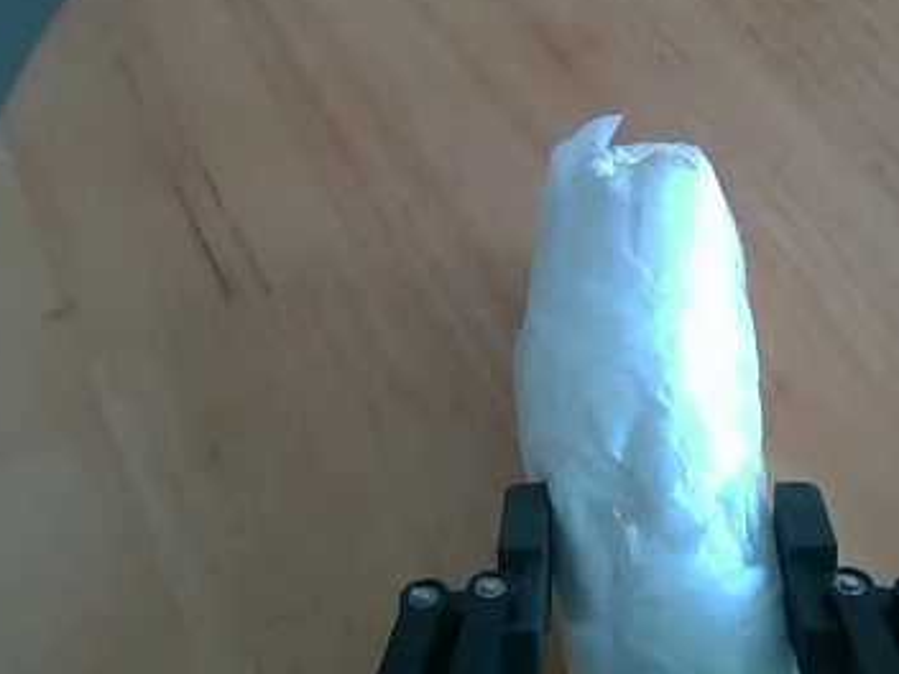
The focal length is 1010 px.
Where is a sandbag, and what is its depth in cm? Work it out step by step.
Location: (644, 391)
Edge pixels: (520, 427), (758, 397)
Span in the image = sqrt((758 - 520)**2 + (427 - 397)**2) = 240 px
Real span ~ 4.1 cm
Distance = focal length * real span / span in the image = 1010 * 4.1 / 240 = 17.3 cm
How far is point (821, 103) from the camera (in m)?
0.26
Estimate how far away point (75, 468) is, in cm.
21.7
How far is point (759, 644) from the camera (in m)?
0.15
